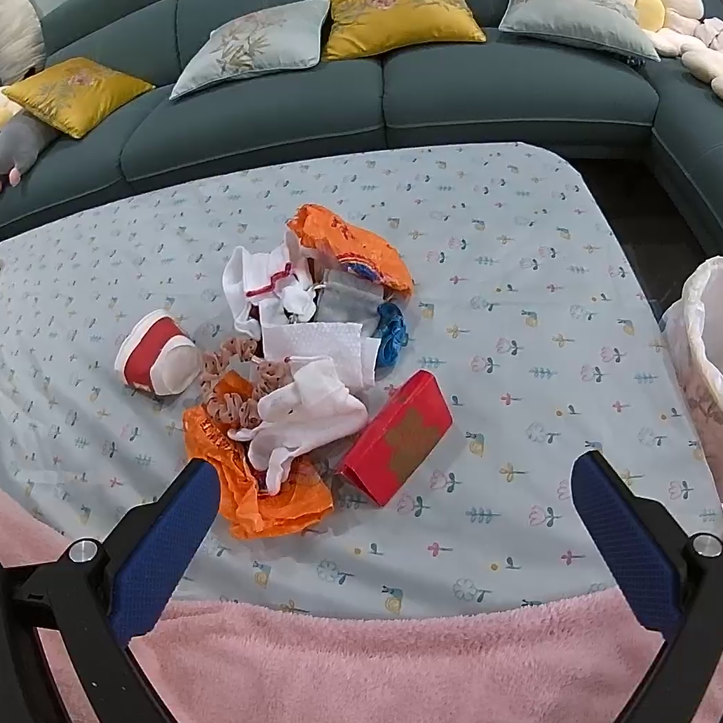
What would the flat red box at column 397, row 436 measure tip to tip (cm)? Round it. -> 9
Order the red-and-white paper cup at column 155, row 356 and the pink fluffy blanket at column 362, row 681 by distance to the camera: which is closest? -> pink fluffy blanket
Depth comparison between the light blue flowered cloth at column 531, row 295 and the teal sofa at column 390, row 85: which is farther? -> teal sofa
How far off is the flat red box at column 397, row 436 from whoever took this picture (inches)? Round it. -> 12
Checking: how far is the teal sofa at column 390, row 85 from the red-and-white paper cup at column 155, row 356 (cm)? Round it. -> 83
